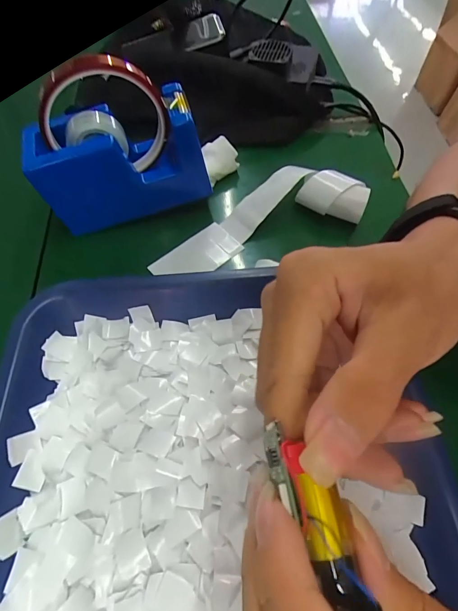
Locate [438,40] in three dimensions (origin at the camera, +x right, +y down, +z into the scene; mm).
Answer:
(1133, -1428, 1822)

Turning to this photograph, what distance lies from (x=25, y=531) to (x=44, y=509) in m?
0.012

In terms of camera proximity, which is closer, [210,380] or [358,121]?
[210,380]

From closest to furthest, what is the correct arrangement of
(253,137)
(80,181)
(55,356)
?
(55,356)
(80,181)
(253,137)

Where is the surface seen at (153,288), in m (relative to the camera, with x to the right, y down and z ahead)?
(-0.054, -0.012, 0.238)

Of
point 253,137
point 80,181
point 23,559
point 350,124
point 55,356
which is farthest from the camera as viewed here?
point 350,124

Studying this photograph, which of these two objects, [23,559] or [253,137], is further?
[253,137]

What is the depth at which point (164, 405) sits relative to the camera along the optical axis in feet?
0.713

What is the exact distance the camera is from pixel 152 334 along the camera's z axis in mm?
243

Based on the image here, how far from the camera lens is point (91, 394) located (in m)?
0.218

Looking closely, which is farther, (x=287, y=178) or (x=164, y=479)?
(x=287, y=178)

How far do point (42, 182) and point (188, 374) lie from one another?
179mm

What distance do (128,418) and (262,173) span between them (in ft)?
1.064

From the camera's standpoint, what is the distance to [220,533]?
173mm

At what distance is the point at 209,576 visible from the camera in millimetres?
163

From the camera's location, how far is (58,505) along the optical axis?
184 millimetres

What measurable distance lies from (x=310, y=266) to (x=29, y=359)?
19.1cm

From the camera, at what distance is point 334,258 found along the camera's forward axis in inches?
4.96

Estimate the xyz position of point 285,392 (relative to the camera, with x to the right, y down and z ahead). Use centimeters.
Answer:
(1.9, 2.9, 11.4)

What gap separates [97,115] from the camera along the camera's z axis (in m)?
0.248

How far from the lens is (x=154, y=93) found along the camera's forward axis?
232 mm

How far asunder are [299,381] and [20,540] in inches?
6.89

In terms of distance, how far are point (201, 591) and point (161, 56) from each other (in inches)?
16.24
